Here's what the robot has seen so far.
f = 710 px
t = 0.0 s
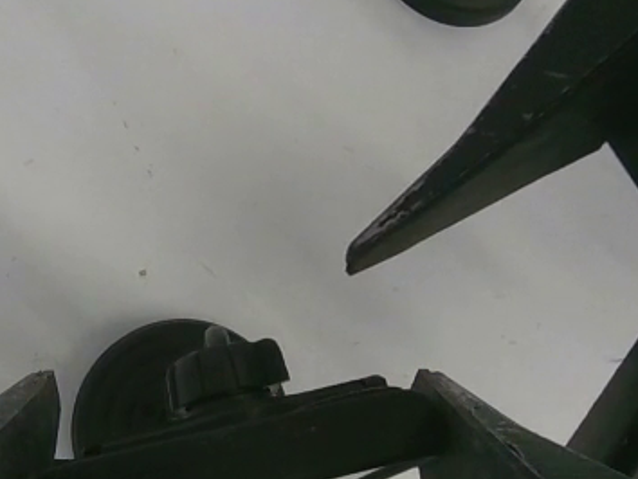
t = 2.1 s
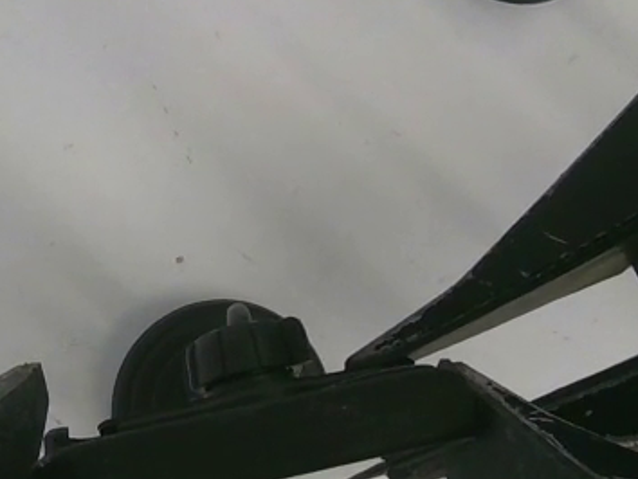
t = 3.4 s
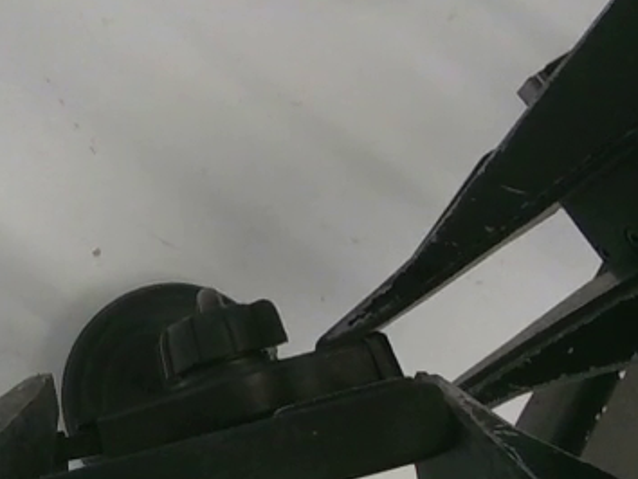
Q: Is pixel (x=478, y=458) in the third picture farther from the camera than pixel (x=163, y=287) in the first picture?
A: Nope
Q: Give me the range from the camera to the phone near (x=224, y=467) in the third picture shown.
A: Approximately 10.9cm
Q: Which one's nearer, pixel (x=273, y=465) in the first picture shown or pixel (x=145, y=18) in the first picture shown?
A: Pixel (x=273, y=465) in the first picture shown
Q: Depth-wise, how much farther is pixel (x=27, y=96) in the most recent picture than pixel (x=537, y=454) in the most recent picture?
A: Approximately 27.4cm
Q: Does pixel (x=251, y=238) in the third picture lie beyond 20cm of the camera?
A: Yep
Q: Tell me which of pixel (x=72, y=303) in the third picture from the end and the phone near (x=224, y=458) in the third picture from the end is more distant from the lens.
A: Pixel (x=72, y=303) in the third picture from the end
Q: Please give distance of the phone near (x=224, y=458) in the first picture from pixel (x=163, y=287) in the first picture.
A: Approximately 26.2cm
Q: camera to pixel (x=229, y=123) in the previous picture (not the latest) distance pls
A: Approximately 39.5cm
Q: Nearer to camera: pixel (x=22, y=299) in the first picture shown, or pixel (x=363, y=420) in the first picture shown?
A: Pixel (x=363, y=420) in the first picture shown
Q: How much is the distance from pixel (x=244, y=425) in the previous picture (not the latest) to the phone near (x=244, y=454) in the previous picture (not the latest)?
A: Approximately 0.5cm
